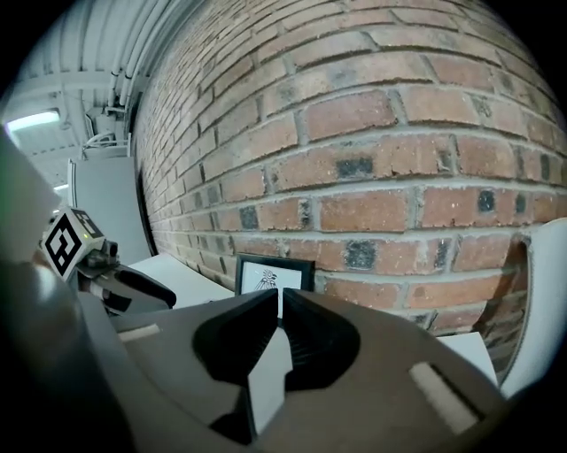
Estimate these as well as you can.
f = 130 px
- Please report how much more distance separates the camera from the spot at pixel (258, 231) than from the spot at pixel (338, 214). Report lengths in cm. Round it. Return JSON.
- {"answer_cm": 7}
- For the log: distance between the spot at pixel (240, 182) and the spot at pixel (214, 156)? Report lengths in cm. Round it. Return JSON.
- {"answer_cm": 10}
- Say whether the spot at pixel (214, 156) sits closer to the lens than the spot at pixel (305, 230) does. Return JSON.
- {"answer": false}
- Can you tell if the spot at pixel (231, 247) is closer to the camera than the spot at pixel (213, 270)? Return JSON.
- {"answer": true}
- How far does the camera sit from the spot at pixel (240, 182)? Report lengths in cm. Round it. Return JSON.
- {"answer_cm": 22}
